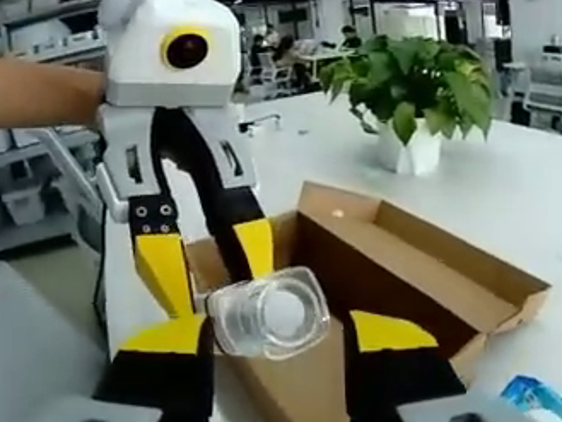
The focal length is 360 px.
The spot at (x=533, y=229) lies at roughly 474 millimeters from the camera.
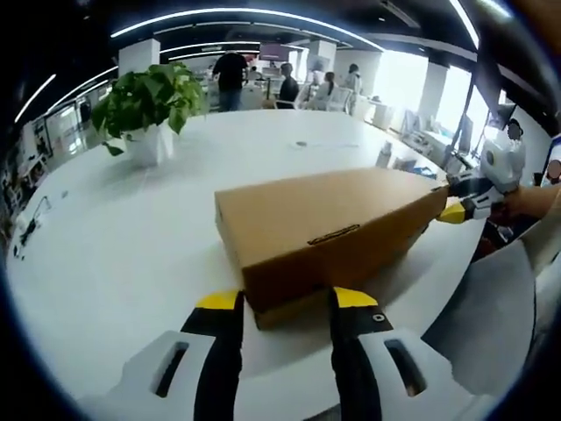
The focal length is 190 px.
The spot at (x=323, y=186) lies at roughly 176 millimeters from the camera.
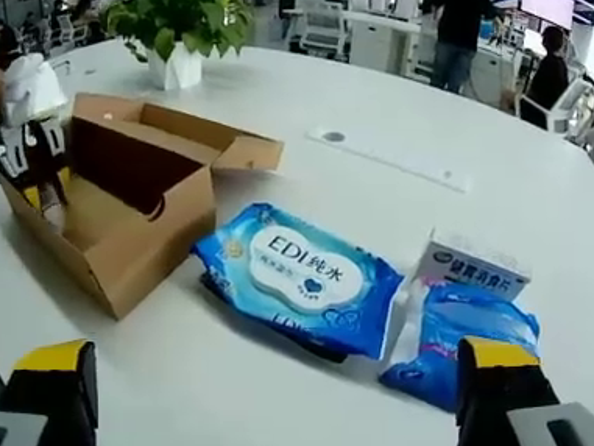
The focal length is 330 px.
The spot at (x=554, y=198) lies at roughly 493 millimeters from the camera.
